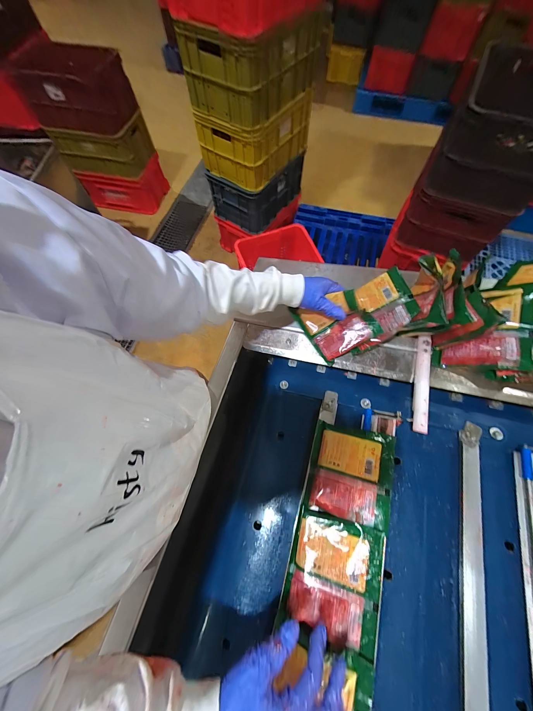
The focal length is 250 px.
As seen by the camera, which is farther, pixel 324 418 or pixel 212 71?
pixel 212 71

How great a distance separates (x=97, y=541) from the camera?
0.200m

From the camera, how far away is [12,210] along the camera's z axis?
0.159 meters

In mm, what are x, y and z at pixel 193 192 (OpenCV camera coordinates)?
(-585, -1302, 1984)

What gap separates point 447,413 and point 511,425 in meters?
0.102

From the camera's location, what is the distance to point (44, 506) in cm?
14.1

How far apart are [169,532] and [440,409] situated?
0.487 meters

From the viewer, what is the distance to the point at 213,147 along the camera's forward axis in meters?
1.171

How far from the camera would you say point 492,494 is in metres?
0.393

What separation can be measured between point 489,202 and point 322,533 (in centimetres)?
118.7

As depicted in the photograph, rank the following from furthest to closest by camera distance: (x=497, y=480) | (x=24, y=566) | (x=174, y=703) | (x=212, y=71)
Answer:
(x=212, y=71) → (x=497, y=480) → (x=174, y=703) → (x=24, y=566)

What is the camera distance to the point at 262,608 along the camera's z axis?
37.4 cm

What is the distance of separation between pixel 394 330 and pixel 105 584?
0.523 metres

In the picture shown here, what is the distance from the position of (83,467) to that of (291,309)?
16.90 inches

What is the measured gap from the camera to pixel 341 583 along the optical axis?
356 mm

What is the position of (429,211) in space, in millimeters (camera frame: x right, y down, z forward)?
(655, -576, 993)

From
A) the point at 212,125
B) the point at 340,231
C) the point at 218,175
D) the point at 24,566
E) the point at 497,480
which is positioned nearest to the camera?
the point at 24,566

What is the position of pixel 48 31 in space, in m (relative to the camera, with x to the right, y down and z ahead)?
(-1.320, -1.955, 1.497)

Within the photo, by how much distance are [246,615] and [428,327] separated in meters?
0.555

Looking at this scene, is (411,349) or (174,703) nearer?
(174,703)

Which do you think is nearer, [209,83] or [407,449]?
[407,449]

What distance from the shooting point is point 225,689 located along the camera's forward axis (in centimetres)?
24.9

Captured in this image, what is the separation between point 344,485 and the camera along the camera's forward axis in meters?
0.409
